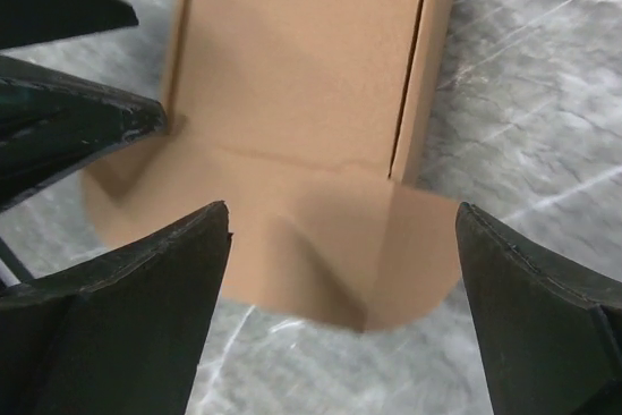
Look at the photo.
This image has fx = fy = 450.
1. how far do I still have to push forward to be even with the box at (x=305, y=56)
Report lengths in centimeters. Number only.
6.4
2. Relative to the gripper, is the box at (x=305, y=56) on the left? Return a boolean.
true
